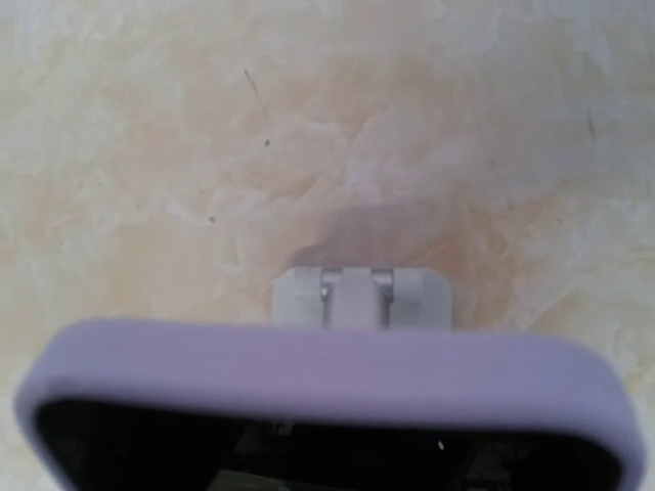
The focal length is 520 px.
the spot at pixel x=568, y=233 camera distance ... 7.4 inches
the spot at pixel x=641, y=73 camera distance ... 7.4 inches
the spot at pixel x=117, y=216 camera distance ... 8.4 inches
